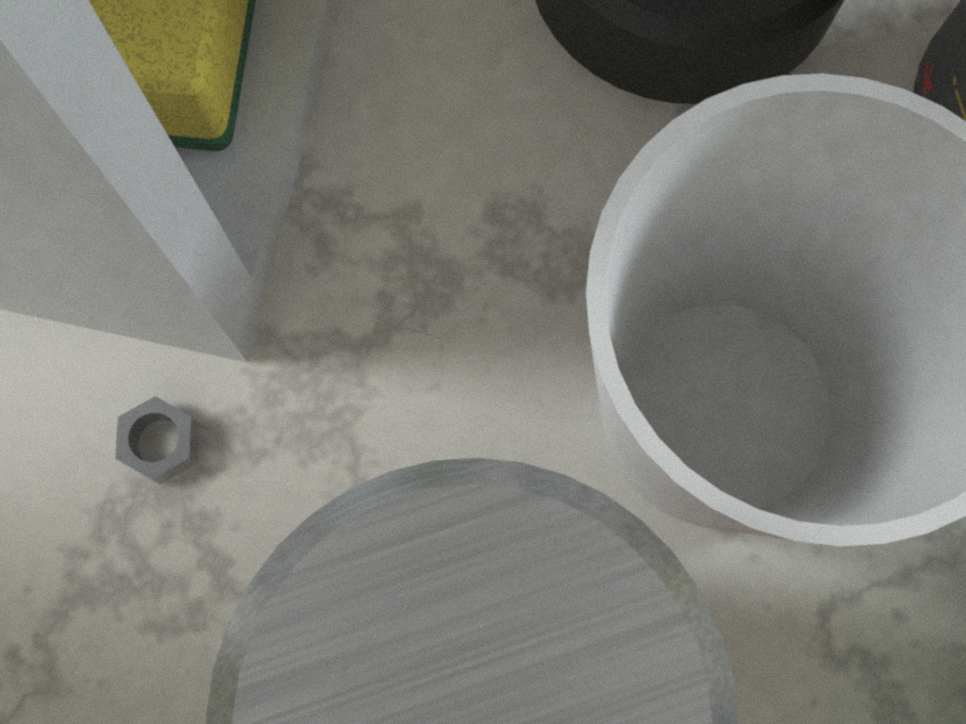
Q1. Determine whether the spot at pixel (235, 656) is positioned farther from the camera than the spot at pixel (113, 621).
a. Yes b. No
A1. b

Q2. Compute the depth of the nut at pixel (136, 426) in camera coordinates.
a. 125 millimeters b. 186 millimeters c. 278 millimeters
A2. c

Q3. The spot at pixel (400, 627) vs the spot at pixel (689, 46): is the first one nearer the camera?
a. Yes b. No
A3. a

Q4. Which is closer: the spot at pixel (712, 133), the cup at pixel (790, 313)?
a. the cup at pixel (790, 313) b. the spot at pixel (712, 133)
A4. b

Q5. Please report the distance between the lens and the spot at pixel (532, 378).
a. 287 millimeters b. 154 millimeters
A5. a

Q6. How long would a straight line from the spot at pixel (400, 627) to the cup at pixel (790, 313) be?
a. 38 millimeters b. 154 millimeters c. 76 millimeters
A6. b

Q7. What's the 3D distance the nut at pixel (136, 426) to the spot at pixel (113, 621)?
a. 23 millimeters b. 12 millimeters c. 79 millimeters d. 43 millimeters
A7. d

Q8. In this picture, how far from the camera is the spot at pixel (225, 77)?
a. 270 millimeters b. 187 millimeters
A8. a

